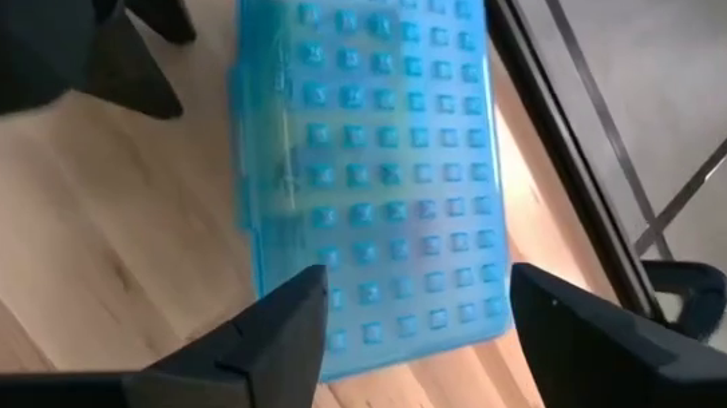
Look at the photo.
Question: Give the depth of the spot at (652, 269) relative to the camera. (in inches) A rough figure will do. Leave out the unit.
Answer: 16

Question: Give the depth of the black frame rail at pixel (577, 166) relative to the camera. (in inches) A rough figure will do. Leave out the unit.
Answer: 13

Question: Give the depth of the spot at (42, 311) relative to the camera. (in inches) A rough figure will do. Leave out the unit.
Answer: 8

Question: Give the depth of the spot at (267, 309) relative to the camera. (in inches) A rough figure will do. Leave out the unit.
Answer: 3

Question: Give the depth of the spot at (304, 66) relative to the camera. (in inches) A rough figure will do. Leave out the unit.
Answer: 6

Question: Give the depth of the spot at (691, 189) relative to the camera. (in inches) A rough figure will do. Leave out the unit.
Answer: 78

